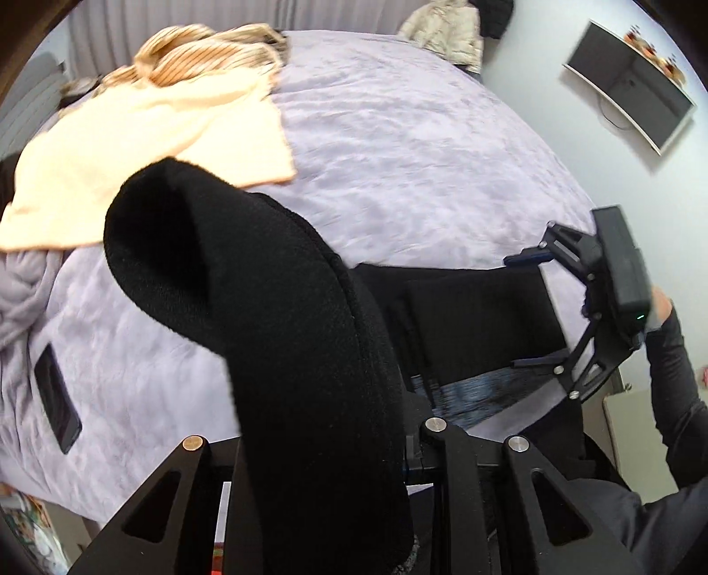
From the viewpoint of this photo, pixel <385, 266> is 346 millimetres away.
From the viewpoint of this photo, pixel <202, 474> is 54 millimetres away.
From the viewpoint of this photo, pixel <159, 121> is 348 millimetres away.
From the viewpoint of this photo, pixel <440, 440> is 67 millimetres away.
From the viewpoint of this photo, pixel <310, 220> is 367 millimetres away.
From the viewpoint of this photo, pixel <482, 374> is 296 millimetres away.
